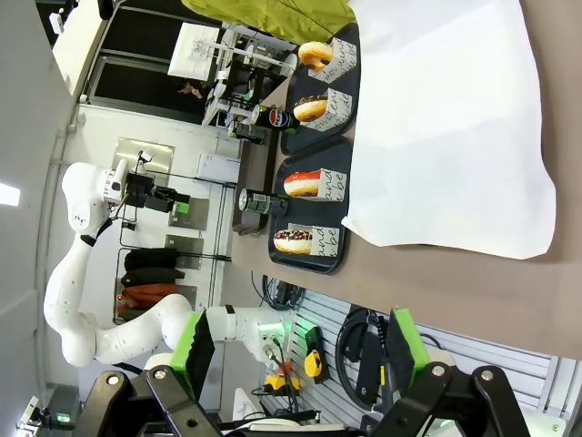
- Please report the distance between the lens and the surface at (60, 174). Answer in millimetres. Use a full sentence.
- The estimated depth of the surface at (60, 174) from the camera is 3620 mm.
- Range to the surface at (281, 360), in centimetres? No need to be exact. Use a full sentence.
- Relative to the camera, the surface at (281, 360) sits at a depth of 101 cm.
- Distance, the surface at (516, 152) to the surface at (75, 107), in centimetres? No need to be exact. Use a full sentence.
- Between the surface at (516, 152) and the surface at (75, 107), the distance is 484 cm.
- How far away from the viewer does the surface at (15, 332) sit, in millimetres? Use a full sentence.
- The camera sees the surface at (15, 332) at a depth of 2685 mm.
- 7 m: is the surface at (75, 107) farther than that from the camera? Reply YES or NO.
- NO
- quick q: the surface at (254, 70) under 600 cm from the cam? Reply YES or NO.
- YES
